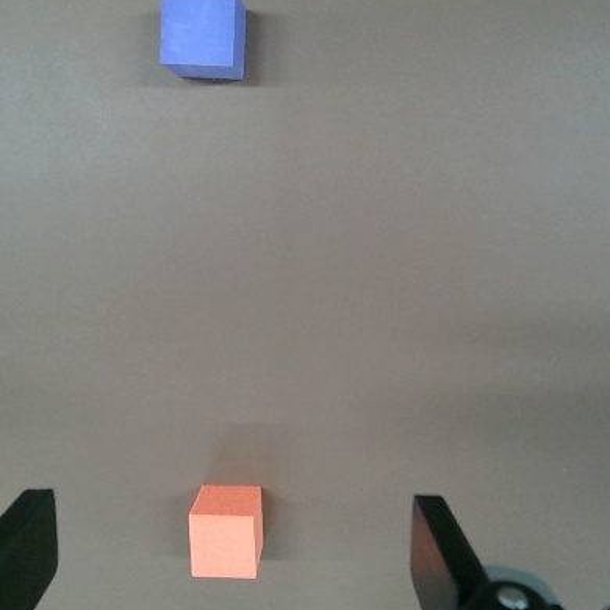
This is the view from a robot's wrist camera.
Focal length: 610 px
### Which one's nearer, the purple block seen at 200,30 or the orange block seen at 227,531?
purple block

